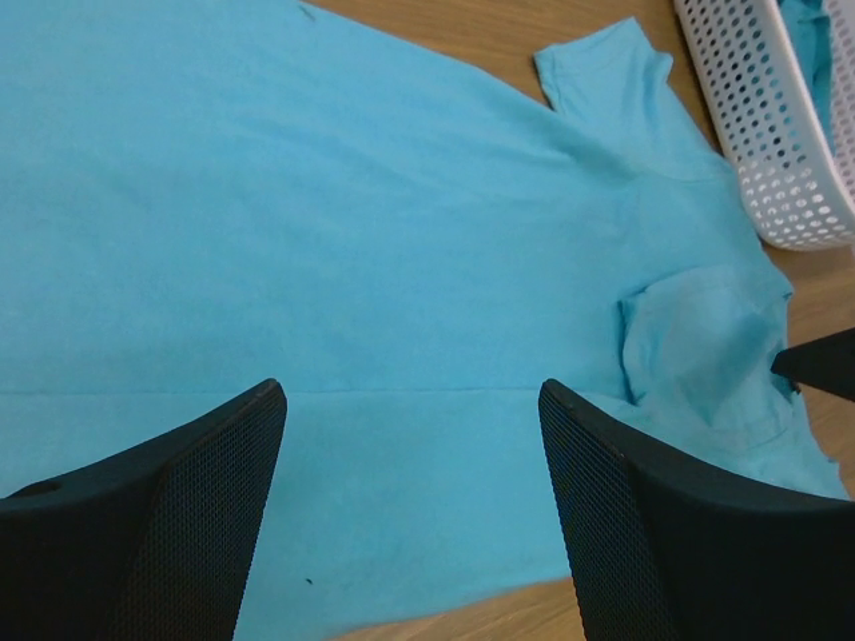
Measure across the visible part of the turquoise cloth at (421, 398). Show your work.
Actual span ≈ 32.0 cm
Opposite edges: (421, 48), (421, 614)
Span in the image = 614 - 48 = 566 px
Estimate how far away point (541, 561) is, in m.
0.283
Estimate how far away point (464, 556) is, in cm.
26.0
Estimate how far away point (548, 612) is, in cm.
27.9
